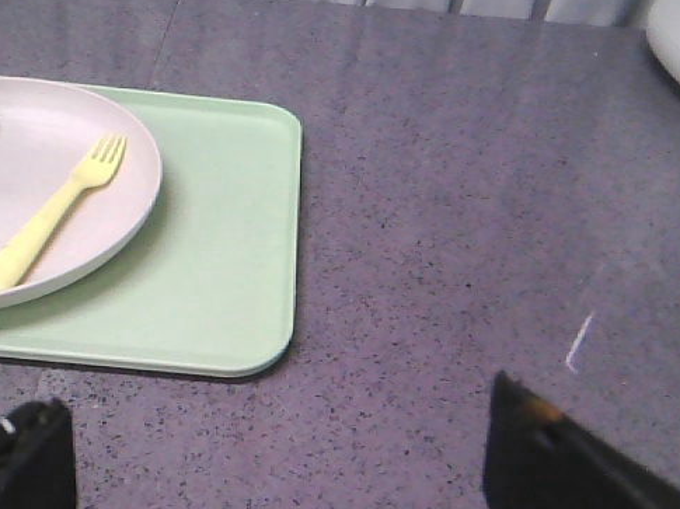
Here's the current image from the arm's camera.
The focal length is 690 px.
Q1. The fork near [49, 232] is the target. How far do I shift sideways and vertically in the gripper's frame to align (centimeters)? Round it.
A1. 13cm left and 6cm down

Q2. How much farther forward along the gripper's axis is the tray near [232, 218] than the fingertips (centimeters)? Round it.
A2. approx. 33cm

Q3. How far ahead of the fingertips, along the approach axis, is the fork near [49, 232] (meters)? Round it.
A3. approx. 0.30m

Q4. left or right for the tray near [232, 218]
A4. left

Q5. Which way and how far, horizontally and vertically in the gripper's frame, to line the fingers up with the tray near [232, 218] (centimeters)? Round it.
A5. 3cm left and 6cm down

